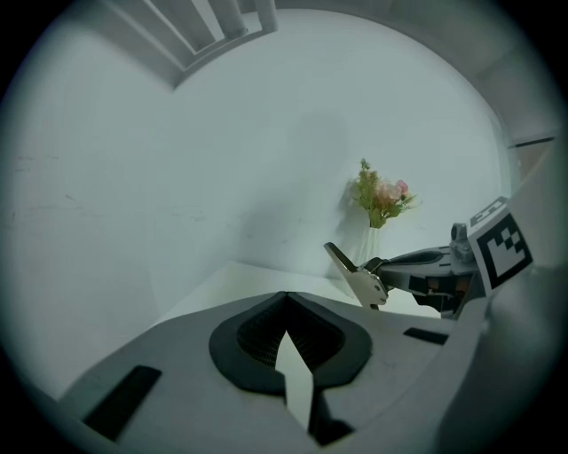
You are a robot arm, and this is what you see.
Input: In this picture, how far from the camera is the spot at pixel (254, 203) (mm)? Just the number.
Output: 453
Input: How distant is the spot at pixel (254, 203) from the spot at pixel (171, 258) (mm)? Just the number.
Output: 498
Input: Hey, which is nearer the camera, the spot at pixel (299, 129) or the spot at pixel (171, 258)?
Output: spot at pixel (299, 129)
